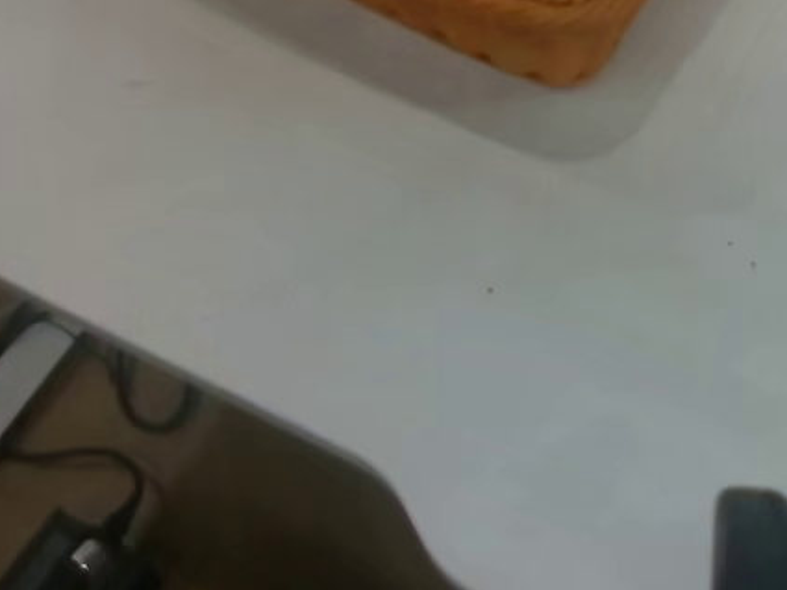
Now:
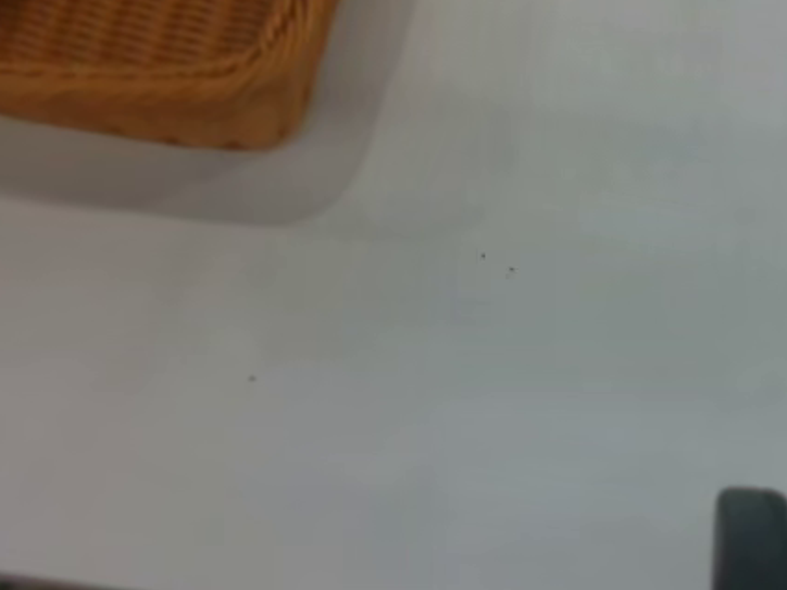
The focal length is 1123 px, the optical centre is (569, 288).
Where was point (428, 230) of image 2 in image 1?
[686, 204]
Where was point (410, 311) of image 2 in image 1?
[648, 274]
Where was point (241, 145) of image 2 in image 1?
[540, 77]
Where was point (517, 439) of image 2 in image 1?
[715, 423]
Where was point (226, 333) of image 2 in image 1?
[478, 243]
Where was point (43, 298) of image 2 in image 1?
[331, 164]
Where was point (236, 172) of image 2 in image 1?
[526, 101]
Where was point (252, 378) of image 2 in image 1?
[490, 290]
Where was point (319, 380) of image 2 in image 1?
[548, 310]
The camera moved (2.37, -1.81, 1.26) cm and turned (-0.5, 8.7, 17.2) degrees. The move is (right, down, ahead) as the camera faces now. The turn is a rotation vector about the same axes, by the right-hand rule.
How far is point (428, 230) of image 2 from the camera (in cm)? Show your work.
Match in image 1: (686, 204)
Lens distortion: small
With the camera's turn undone = (686, 204) rotated by (0.5, -8.7, -17.2) degrees = (486, 189)
Parallax in x = 486 - 428 = 58 px
Pixels from centre = 486 - 569 = -83 px
Depth = (focal length * move right - pixels from centre * move ahead) / parallax = (1123 * 2.37 - (-83) * 1.26) / 58 = (2661.51 - (-104.58)) / 58 = 2766.09 / 58 = 47.7 cm
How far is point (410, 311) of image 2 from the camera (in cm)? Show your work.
Match in image 1: (648, 274)
Lens distortion: small
With the camera's turn undone = (648, 274) rotated by (0.5, -8.7, -17.2) degrees = (471, 267)
Parallax in x = 471 - 410 = 61 px
Pixels from centre = 471 - 569 = -98 px
Depth = (focal length * move right - pixels from centre * move ahead) / parallax = (1123 * 2.37 - (-98) * 1.26) / 61 = (2661.51 - (-123.48)) / 61 = 2784.99 / 61 = 45.7 cm
